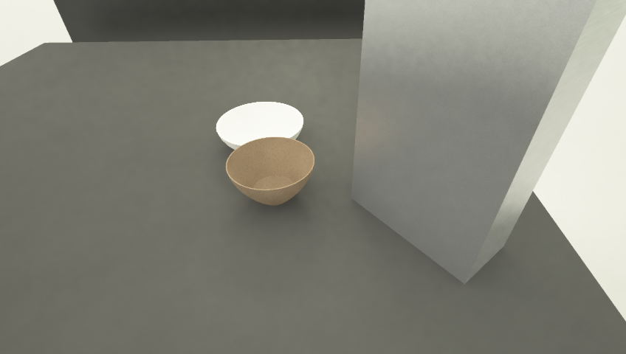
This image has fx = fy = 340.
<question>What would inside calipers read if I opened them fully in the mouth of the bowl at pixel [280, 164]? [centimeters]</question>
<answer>8 cm.</answer>
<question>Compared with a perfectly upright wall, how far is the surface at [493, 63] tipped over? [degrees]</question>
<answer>0 deg.</answer>
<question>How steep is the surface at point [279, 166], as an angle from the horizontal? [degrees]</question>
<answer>54 deg.</answer>
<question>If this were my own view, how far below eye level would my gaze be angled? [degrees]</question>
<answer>40 deg.</answer>
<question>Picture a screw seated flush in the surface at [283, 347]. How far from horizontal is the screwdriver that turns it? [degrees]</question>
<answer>90 deg.</answer>
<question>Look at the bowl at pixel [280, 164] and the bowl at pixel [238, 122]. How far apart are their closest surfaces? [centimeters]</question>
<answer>1 cm.</answer>
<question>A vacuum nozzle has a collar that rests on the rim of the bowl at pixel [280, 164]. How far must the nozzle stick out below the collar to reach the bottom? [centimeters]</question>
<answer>4 cm.</answer>
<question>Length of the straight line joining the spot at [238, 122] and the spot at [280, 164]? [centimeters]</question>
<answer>11 cm.</answer>
